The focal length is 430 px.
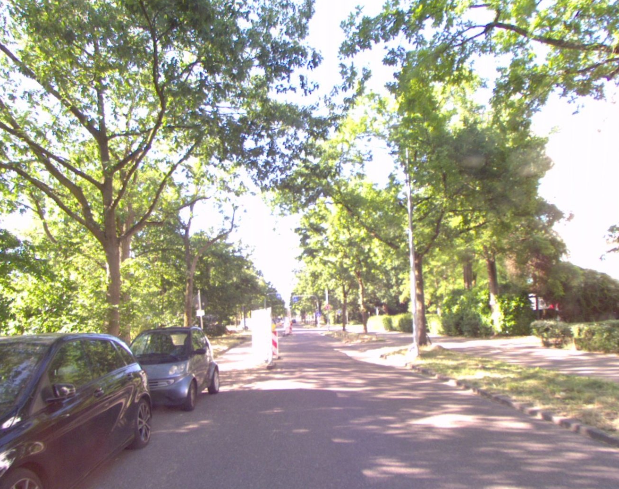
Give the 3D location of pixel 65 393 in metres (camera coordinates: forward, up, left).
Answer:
(3.66, -1.34, 2.21)

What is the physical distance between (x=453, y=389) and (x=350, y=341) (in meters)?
19.5

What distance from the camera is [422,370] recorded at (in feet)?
41.0

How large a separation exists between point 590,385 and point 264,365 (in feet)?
33.8

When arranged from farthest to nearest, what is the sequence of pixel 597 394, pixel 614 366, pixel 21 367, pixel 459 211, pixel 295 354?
pixel 295 354 → pixel 459 211 → pixel 614 366 → pixel 597 394 → pixel 21 367

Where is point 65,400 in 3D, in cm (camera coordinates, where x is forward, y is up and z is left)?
(366, -140, 221)

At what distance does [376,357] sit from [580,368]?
8054 millimetres

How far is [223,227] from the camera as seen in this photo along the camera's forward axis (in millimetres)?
25434

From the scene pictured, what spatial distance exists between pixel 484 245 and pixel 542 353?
7.51 metres

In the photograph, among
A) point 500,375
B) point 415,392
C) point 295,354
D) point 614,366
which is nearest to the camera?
point 415,392

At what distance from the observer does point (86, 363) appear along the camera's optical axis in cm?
431

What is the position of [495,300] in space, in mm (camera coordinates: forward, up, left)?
(22735, -3027, -9819)

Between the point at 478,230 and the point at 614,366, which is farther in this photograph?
the point at 478,230

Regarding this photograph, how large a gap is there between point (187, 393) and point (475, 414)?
199 inches

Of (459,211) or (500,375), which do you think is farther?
(459,211)

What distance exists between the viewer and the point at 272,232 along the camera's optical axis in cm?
1846

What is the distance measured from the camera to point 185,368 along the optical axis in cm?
746

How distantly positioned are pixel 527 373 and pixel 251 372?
8.05 m

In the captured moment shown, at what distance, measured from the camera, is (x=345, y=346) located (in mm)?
24970

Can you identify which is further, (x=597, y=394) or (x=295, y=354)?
(x=295, y=354)

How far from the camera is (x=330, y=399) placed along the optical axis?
857 centimetres

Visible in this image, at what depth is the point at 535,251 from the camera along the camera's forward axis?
21.9m

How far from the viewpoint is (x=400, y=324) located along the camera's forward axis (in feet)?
127
